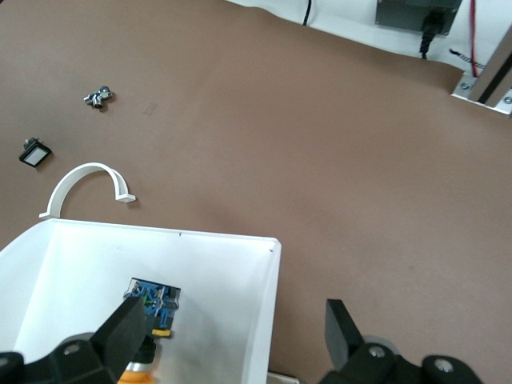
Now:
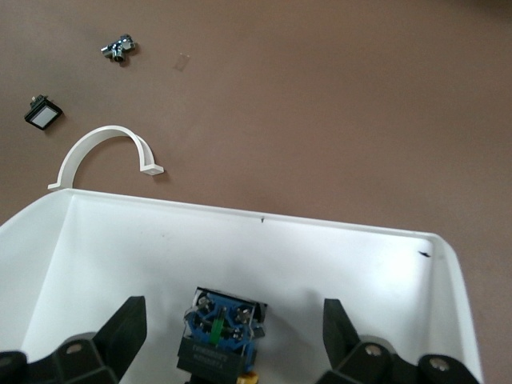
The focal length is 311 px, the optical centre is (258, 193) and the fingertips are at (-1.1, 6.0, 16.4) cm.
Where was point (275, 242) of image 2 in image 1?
[187, 249]
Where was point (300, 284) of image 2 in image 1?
[200, 275]
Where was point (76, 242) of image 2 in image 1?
[59, 260]
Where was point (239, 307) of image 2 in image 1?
[156, 288]
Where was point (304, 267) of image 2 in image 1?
[203, 264]
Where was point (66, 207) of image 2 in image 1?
[51, 233]
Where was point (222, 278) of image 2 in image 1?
[154, 274]
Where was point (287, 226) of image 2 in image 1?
[195, 237]
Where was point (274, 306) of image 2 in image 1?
[185, 289]
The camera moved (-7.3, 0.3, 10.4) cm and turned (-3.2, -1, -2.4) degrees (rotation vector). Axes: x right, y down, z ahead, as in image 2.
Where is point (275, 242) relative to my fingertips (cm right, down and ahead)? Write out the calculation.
Match in image 1: (187, 249)
Lens distortion: small
Corrected for the turn = (187, 249) rotated by (3.2, 1, 2.4) degrees = (191, 228)
Shift in x = 191 − 275 = -84 px
Pixels from centre = 191 − 258 = -67 px
Depth = (focal length × move right − pixels from centre × move ahead) / shift = (311 × (-7.3) − (-67) × 10.4) / (-84) = (-2270.3 − (-696.8)) / (-84) = -1573.5 / (-84) = 18.7 cm
Right of the camera = (x − centre x) × depth / focal length = (275 − 258) × 18.7 / 311 = 1.0 cm
Down from the camera = (y − centre y) × depth / focal length = (242 − 193) × 18.7 / 311 = 2.9 cm
Offset = (right, down, depth) − fingertips = (1.0, 2.9, 18.7) − (-1.1, 6.0, 16.4) = (2.1, -3.1, 2.3) cm
Between the fingers? no
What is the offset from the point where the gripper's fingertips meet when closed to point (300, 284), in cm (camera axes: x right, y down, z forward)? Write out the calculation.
Match in image 1: (200, 275)
Lens distortion: small
Corrected for the turn = (200, 275) rotated by (3.2, 1, 2.4) degrees = (203, 254)
Shift in x = 203 − 300 = -97 px
Pixels from centre = 203 − 258 = -55 px
Depth = (focal length × move right − pixels from centre × move ahead) / shift = (311 × (-7.3) − (-55) × 10.4) / (-97) = (-2270.3 − (-572)) / (-97) = -1698.3 / (-97) = 17.5 cm
Right of the camera = (x − centre x) × depth / focal length = (300 − 258) × 17.5 / 311 = 2.4 cm
Down from the camera = (y − centre y) × depth / focal length = (284 − 193) × 17.5 / 311 = 5.1 cm
Offset = (right, down, depth) − fingertips = (2.4, 5.1, 17.5) − (-1.1, 6.0, 16.4) = (3.5, -0.9, 1.1) cm
Between the fingers? maybe
